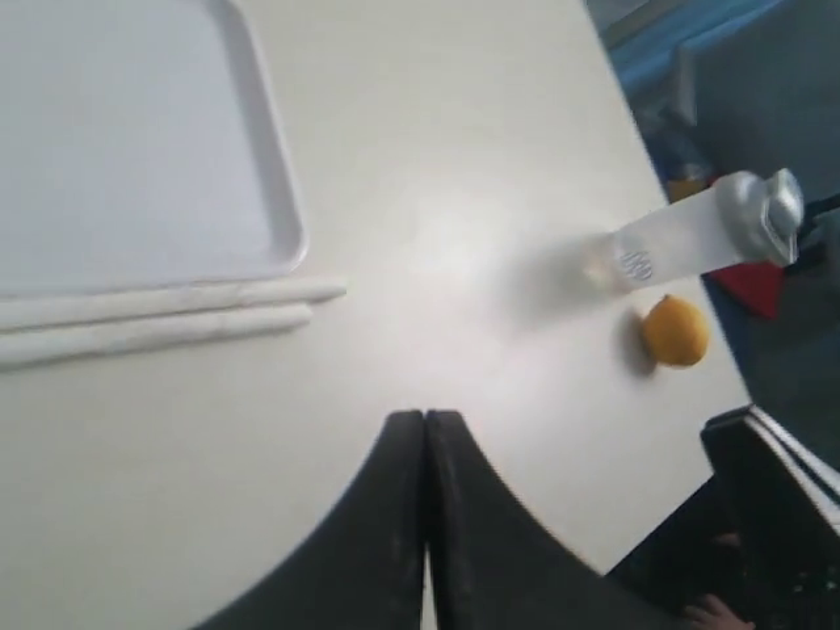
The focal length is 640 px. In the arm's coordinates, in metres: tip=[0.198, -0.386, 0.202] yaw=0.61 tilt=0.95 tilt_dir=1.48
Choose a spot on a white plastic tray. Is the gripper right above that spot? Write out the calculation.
White plastic tray: pixel (145, 164)
Spot straight below the gripper: (74, 478)
Gap right in the image ≈ 0.012 m
Gap up in the image ≈ 0.154 m
Image right, in the arm's axes = (cos(yaw), sin(yaw)) = (cos(0.61), sin(0.61)) = (0.820, 0.573)
Image up, in the arm's axes = (-sin(yaw), cos(yaw)) = (-0.573, 0.820)
Move = gap right × image right + gap up × image up = 0.012 × (0.820, 0.573) + 0.154 × (-0.573, 0.820) = (-0.078, 0.133) m
New position = tip + move = (0.198, -0.386) + (-0.078, 0.133) = (0.120, -0.253) m
Distance to move = √((-0.078)² + 0.133²) = 0.154 m
Lined up (within 0.02 m)? 0.154 ≥ 0.02, so no
